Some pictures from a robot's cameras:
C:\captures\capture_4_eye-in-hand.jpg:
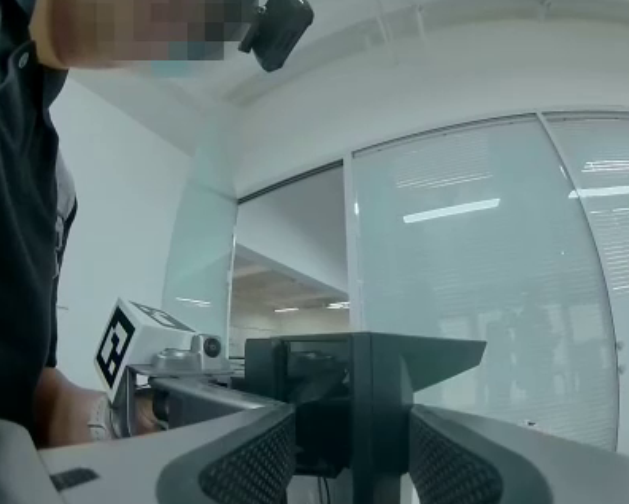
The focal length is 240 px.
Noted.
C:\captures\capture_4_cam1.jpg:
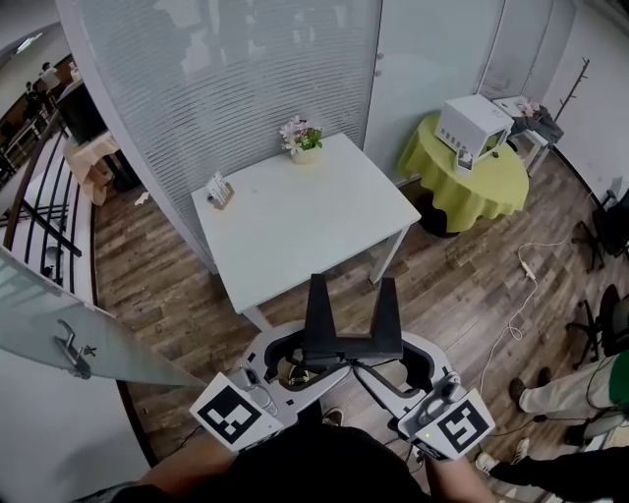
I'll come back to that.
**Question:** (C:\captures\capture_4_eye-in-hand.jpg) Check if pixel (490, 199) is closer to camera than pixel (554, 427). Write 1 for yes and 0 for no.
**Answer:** 0

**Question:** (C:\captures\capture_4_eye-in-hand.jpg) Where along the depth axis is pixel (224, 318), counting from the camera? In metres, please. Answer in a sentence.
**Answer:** The estimated depth of pixel (224, 318) from the camera is 1.45 m.

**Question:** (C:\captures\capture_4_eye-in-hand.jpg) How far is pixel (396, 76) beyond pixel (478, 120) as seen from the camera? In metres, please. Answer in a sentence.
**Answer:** Taking pixel (478, 120) as the reference, pixel (396, 76) is farther away by 0.39 m.

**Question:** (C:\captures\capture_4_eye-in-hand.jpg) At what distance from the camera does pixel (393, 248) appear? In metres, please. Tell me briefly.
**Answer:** Pixel (393, 248) sits 1.07 m from the camera.

